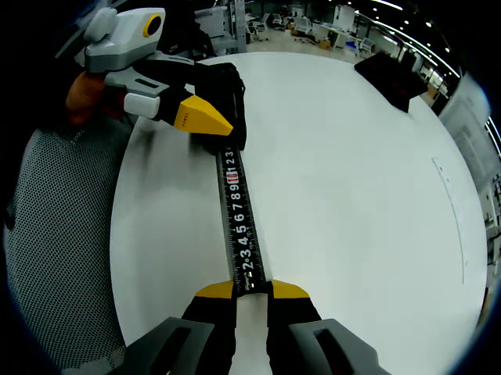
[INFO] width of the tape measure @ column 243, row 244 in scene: 23 mm.
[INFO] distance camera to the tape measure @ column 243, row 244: 116 mm.
